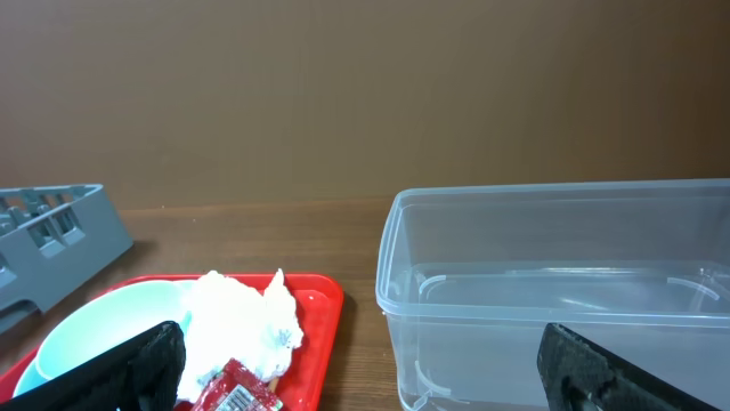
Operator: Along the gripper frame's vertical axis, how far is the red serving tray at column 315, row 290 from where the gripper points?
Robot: Down 187 mm
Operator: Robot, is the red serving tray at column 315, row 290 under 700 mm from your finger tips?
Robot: Yes
